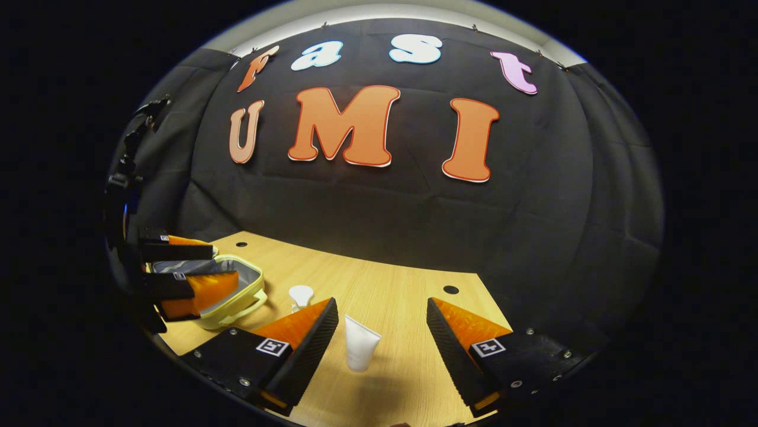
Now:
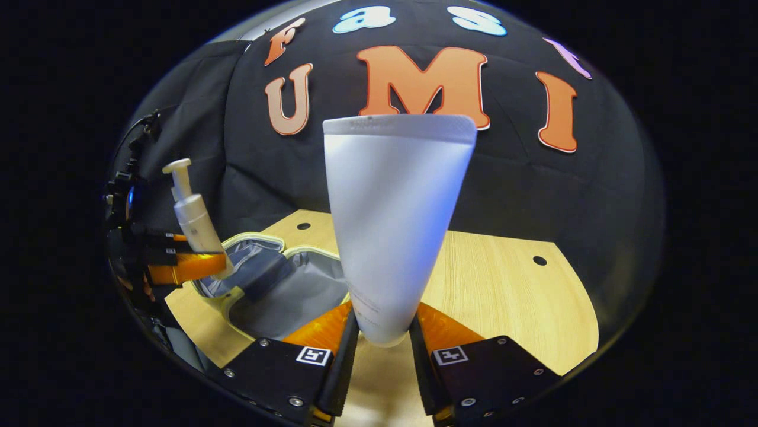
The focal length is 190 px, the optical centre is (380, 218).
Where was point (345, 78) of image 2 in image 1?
[286, 116]
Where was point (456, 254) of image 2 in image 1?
[360, 278]
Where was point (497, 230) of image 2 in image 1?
[407, 261]
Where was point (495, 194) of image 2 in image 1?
[400, 225]
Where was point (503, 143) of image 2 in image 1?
[405, 177]
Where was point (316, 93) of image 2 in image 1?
[263, 128]
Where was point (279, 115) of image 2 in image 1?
[236, 143]
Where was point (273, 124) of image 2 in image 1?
[230, 151]
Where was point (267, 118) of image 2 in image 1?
[227, 144]
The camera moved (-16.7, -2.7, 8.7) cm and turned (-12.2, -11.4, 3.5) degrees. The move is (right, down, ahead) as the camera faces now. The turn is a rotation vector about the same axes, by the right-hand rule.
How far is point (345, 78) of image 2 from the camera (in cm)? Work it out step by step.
Same point in image 1: (286, 116)
Lens distortion: too large to triangulate
Estimated depth ≈ 42.3 cm
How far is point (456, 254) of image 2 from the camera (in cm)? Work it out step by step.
Same point in image 1: (360, 278)
Lens distortion: too large to triangulate
Estimated depth ≈ 51.7 cm
